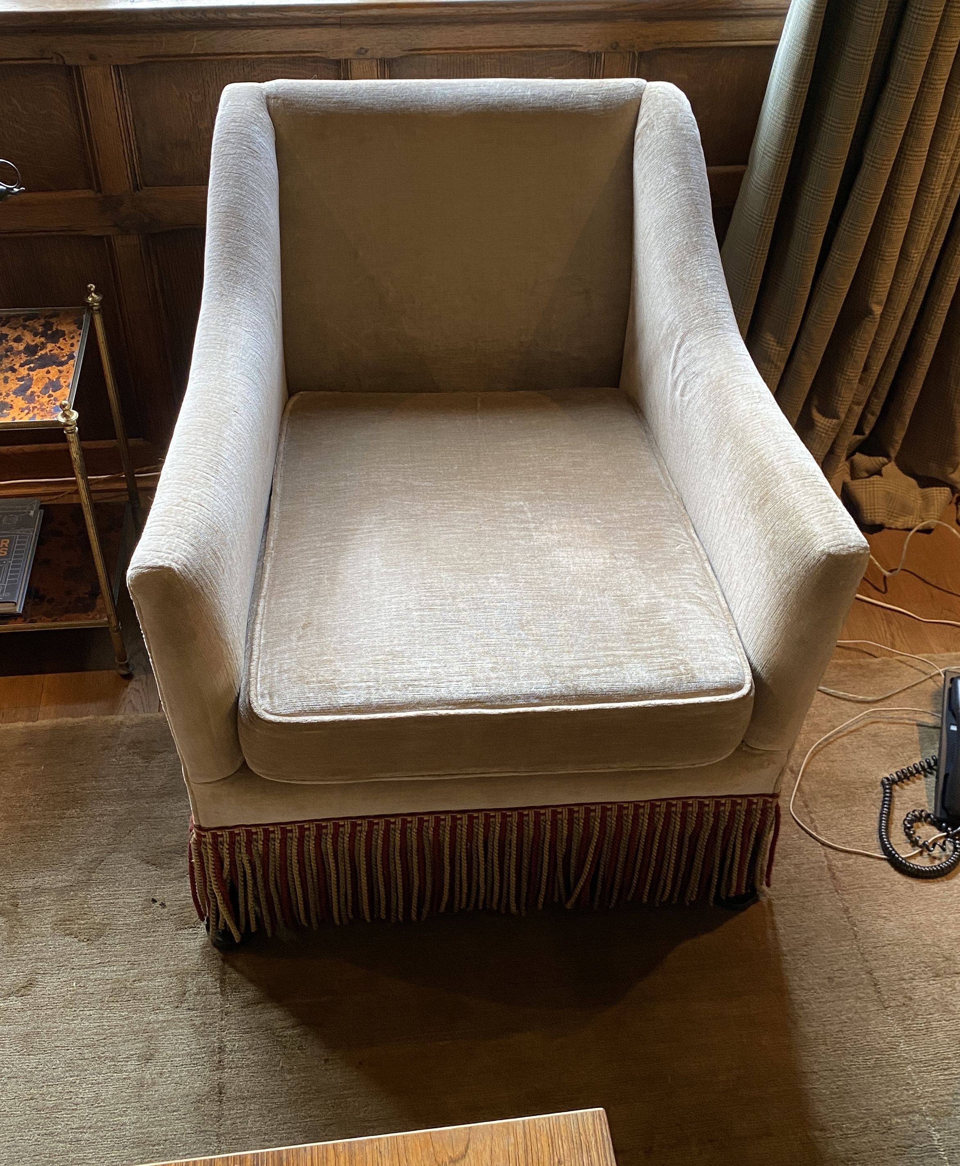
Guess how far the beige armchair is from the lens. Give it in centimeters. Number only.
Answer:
192
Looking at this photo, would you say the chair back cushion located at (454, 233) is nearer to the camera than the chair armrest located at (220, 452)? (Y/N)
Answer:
N
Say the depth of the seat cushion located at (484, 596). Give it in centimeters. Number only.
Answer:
181
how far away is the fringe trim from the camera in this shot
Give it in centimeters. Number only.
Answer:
190
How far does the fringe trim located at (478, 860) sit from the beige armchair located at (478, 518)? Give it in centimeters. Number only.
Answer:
42
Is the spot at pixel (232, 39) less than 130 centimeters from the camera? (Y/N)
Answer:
N
